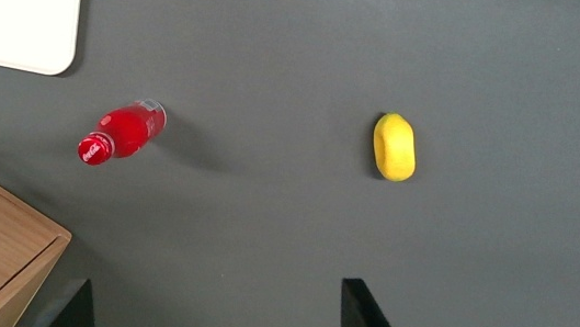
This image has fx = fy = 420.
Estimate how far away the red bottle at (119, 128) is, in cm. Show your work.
Actual size: about 5.0 cm
Endpoints: (111, 111), (132, 154)
Size in pixels = sqrt((132 - 111)^2 + (154 - 111)^2) = 48 px
Depth = focal length * actual size / size in pixels = 420 * 5.0 / 48 = 43.8 cm
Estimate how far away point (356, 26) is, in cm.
51.7
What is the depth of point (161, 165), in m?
0.567
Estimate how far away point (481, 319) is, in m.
0.603
